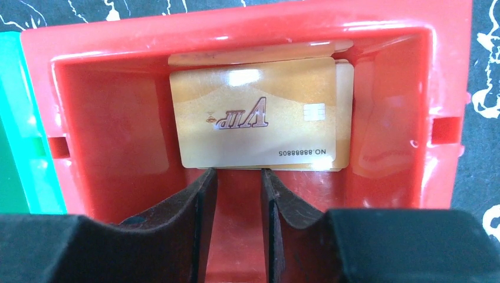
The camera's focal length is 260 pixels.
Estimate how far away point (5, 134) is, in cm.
16.6
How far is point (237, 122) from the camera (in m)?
0.134
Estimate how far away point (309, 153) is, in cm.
13.6
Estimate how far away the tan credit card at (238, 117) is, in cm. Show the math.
Actual span ~ 8.3 cm
Edges: (176, 122), (334, 110)
Apparent span = sqrt((334 - 176)**2 + (122 - 110)**2) = 158 px
Distance = focal length * actual span / apparent span = 260 * 8.3 / 158 = 13.7 cm
